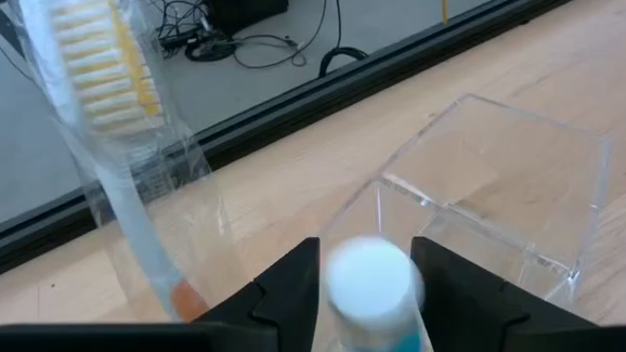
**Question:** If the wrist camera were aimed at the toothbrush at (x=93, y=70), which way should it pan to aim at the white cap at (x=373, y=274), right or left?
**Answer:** right

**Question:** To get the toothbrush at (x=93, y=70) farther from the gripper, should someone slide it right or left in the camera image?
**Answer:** left

